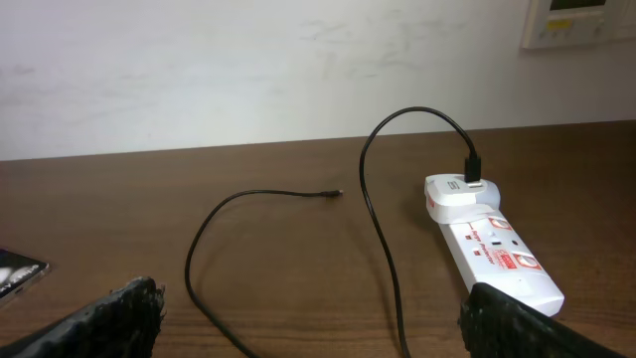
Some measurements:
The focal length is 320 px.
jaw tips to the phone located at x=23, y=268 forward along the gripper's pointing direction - 8.4 inches
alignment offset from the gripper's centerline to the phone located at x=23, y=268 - Left 13.1 inches, then down 6.8 inches
